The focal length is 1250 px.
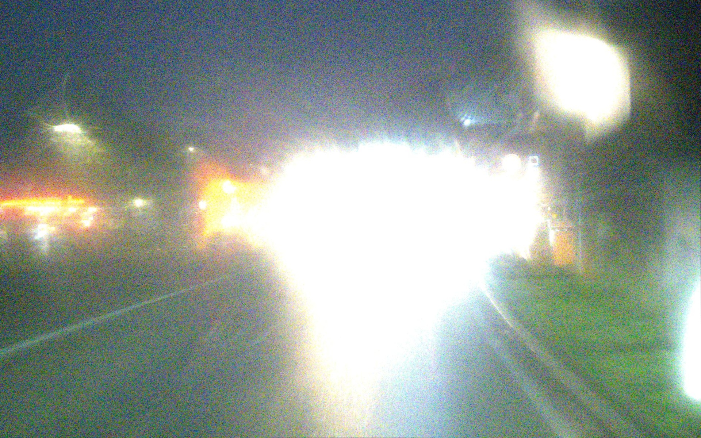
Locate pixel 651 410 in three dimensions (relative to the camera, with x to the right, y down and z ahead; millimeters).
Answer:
(2049, 1318, 8459)

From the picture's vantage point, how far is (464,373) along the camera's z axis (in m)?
11.0

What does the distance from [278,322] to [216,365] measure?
4068 millimetres

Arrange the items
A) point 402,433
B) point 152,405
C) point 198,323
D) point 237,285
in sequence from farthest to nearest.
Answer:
point 237,285 → point 198,323 → point 152,405 → point 402,433

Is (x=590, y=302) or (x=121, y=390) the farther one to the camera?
(x=590, y=302)

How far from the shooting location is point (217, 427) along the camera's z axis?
26.6ft

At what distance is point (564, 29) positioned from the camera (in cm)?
2090

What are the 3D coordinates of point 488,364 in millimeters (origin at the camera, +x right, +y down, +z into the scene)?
(1306, 1378, 11615)

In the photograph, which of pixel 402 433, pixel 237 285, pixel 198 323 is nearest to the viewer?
pixel 402 433

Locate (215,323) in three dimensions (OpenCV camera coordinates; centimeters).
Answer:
(-155, 127, 1470)

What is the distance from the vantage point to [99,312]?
15.6m

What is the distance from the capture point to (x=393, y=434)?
8.02 meters

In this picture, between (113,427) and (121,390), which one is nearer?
(113,427)

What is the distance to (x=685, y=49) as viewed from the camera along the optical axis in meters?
22.0

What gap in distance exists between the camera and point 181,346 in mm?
12604

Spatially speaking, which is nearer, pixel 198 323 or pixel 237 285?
pixel 198 323

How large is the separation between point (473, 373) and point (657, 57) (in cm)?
1124

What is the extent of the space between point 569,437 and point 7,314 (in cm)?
932

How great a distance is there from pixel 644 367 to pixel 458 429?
2.53m

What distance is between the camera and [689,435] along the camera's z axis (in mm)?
7519

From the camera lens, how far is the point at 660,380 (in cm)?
954

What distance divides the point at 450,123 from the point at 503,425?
34.3 metres

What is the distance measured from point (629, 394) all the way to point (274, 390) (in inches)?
109
